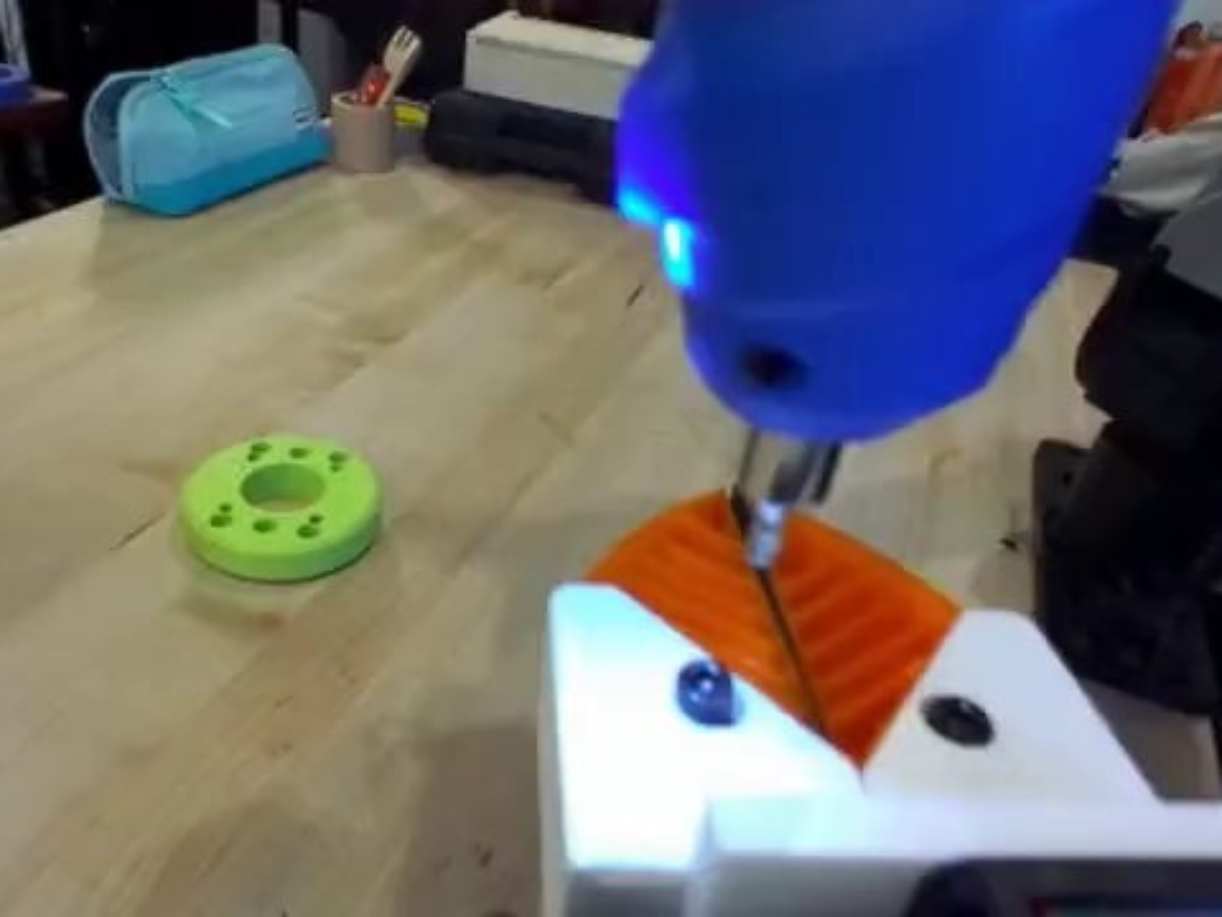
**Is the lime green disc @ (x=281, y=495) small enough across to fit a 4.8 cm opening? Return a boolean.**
False

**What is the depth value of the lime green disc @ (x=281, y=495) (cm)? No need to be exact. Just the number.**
44

